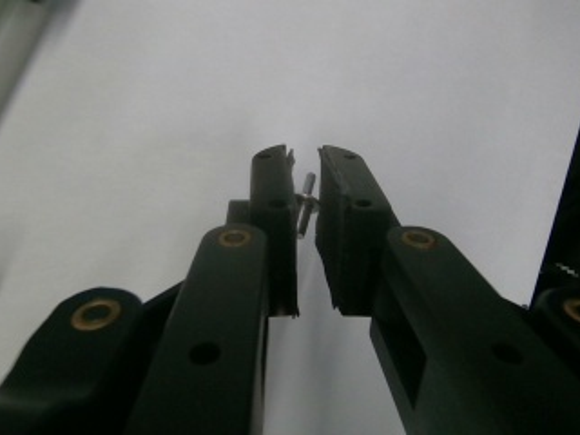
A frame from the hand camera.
Depth-wise, which is further back, point (570,149) or the white table sheet at (169,109)? Reply in plain English.
Looks like point (570,149).
What is the Euclidean distance between point (577,107) and the white table sheet at (169,109)? (in centimetres) Reply in plain English.
They're about 17.2 cm apart.
Compute the depth of point (468,28) in camera coordinates. (in centimetres) Reply in plain English.
I'd estimate 16.7 cm.
the depth at point (381,408)? (in centimetres) Reply in plain English.
About 14.3 cm from the camera.
Please report how much more distance separates the camera from point (164,127) than from point (415,405). (in centimetres) Reply in plain English.
Roughly 7.1 cm farther from the camera.
Point (577,107) — depth? (in centimetres) Reply in plain English.
About 17.3 cm.
